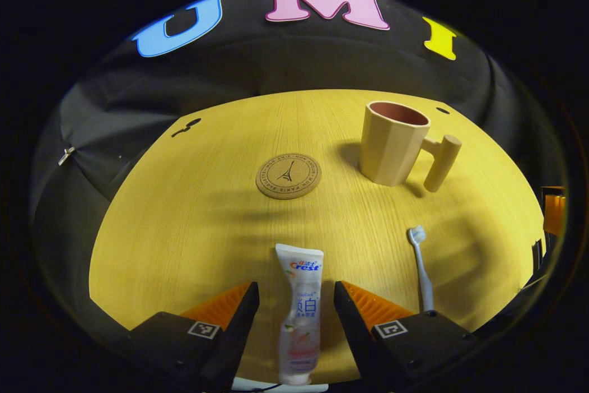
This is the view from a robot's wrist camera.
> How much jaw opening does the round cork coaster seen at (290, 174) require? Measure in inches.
3.4 inches
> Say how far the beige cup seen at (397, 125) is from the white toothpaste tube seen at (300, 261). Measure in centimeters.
16.5 centimeters
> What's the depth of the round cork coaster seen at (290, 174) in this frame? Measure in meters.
0.233 meters
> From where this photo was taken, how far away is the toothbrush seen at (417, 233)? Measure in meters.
0.150 meters
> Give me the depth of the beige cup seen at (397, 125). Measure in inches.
5.2 inches
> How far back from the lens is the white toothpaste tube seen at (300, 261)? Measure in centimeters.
14.3 centimeters
